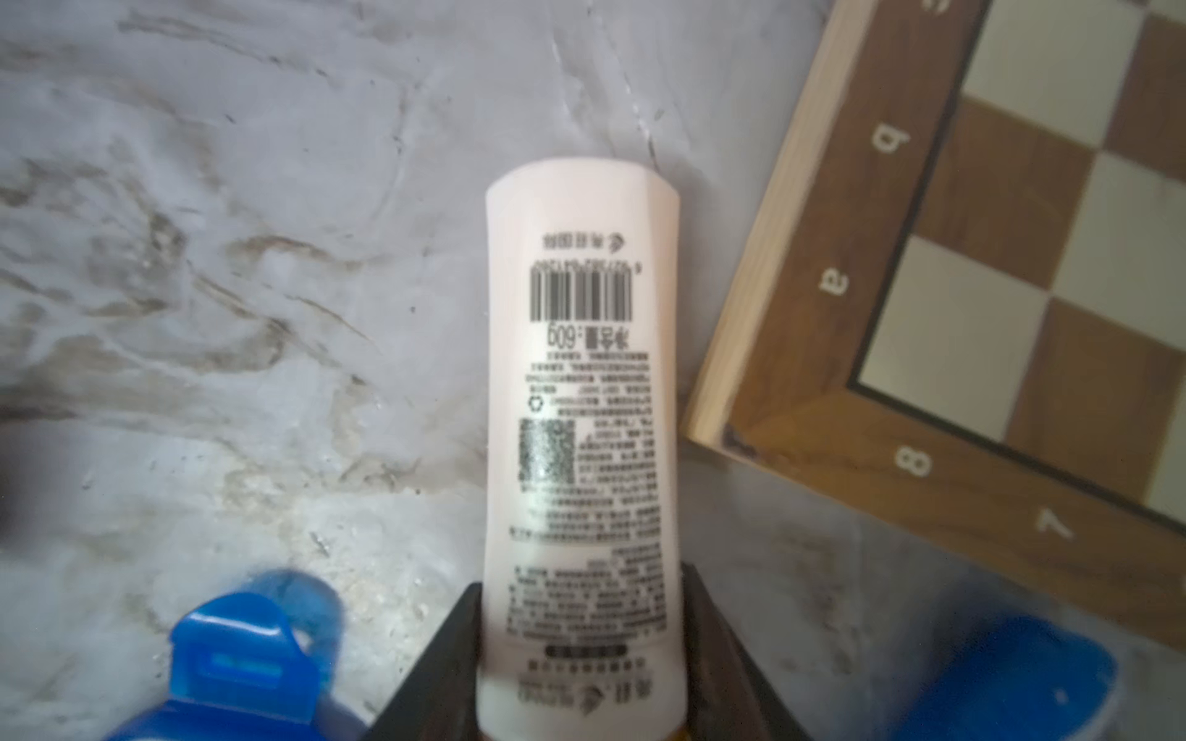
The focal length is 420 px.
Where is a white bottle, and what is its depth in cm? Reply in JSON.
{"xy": [582, 672], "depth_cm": 7.1}
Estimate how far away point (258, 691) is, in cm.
9.3
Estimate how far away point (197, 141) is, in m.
0.103
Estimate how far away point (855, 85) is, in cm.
7.4
